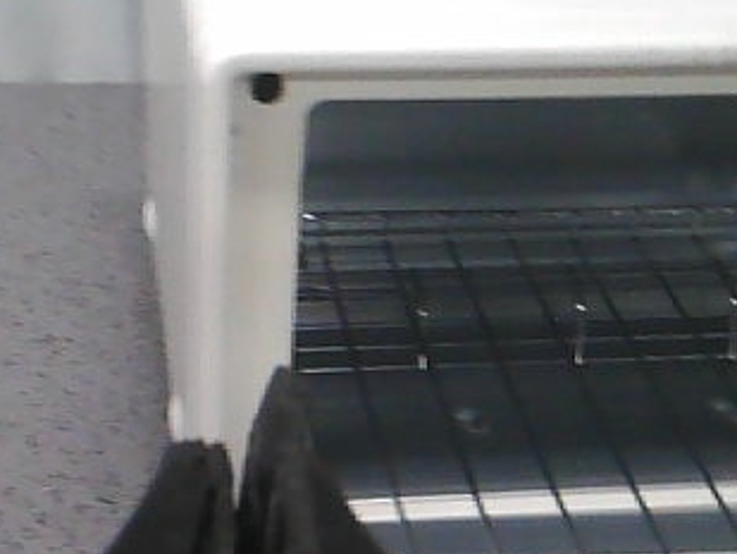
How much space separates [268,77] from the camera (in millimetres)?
270

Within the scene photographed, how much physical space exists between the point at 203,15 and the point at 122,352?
242 millimetres

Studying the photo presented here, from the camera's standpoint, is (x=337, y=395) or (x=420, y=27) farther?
(x=337, y=395)

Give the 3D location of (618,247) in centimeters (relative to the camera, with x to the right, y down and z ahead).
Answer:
(10.8, -1.3, 52.3)

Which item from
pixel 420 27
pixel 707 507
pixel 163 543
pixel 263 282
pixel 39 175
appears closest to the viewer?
pixel 163 543

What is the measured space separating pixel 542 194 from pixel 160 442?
20.0cm

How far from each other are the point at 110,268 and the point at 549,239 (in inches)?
7.85

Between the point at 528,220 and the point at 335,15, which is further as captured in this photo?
the point at 528,220

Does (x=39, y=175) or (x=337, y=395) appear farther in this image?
(x=39, y=175)

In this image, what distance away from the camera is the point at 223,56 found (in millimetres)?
264

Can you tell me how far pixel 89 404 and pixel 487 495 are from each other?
166 mm

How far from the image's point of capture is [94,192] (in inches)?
23.25

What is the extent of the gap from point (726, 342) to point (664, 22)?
233mm

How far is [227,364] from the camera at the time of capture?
1.046ft

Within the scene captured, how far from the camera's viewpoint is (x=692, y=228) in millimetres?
539

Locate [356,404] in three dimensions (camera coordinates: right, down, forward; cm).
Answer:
(-0.5, 4.7, 43.0)

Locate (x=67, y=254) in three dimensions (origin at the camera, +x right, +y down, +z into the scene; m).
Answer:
(-0.142, -0.011, 0.542)

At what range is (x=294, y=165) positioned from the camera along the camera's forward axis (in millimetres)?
289

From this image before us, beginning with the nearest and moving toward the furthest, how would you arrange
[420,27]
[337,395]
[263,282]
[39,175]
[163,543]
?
[163,543] < [420,27] < [263,282] < [337,395] < [39,175]

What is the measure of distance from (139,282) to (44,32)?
218 millimetres

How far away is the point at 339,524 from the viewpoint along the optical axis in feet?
0.328

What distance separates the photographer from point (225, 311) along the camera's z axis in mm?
308

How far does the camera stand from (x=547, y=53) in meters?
0.270
